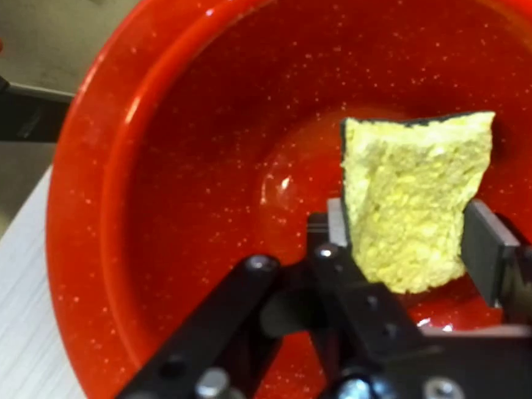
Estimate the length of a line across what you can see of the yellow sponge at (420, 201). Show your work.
True size ≈ 6.4 cm
Edges: (417, 122), (425, 291)
Size in the image = √((425 − 417)² + (291 − 122)²) = 169 px
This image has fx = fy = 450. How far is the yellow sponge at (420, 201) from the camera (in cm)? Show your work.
Depth = focal length × true size / size in the image = 450 × 6.4 / 169 = 17.0 cm
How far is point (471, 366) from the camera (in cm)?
8.9
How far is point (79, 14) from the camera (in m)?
1.246
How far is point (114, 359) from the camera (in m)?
0.152
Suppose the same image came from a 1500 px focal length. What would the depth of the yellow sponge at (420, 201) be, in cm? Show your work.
Depth = focal length × true size / size in the image = 1500 × 6.4 / 169 = 56.8 cm
